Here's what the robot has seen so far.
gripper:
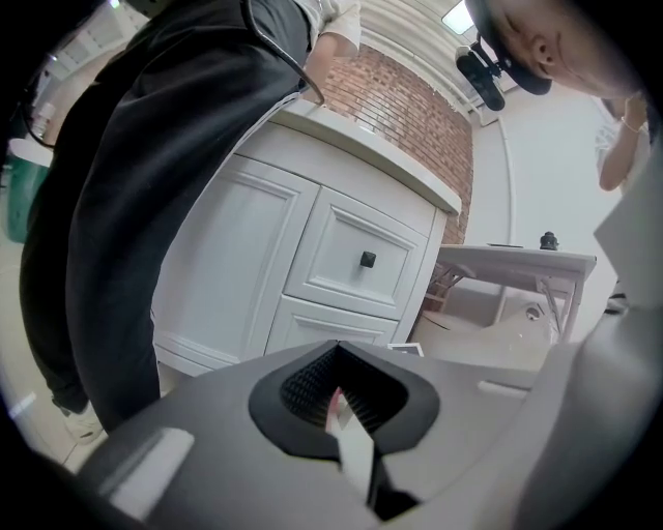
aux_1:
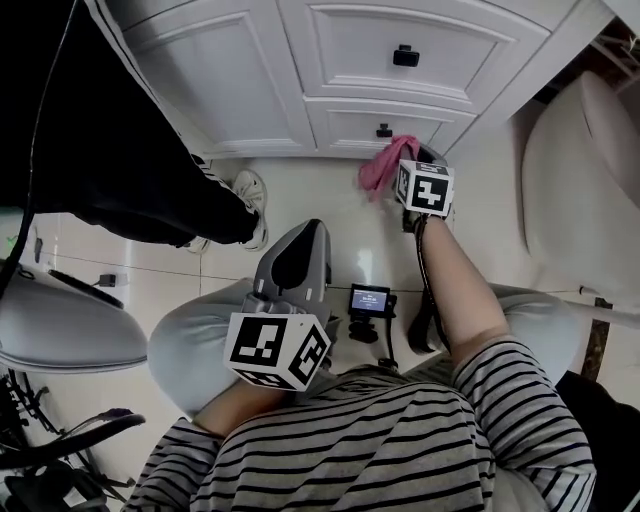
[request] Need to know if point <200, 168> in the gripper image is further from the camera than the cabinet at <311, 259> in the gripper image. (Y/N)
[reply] N
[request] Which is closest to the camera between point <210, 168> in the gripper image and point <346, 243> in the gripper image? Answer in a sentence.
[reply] Point <210, 168> in the gripper image is nearer.
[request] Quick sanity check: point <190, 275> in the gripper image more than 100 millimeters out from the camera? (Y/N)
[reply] Y
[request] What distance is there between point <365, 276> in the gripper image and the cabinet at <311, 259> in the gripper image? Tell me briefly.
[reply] Around 123 millimeters.
